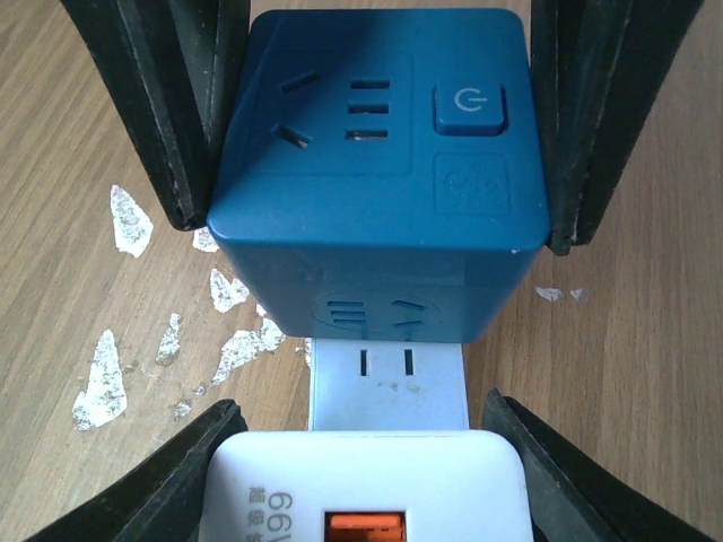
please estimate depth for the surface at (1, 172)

The surface at (1, 172) sits about 0.190 m away.

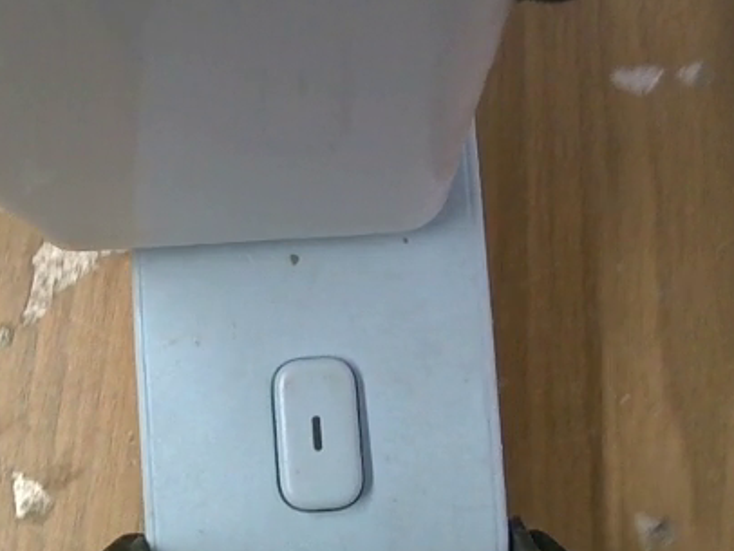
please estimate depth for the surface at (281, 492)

The surface at (281, 492) sits about 0.083 m away.

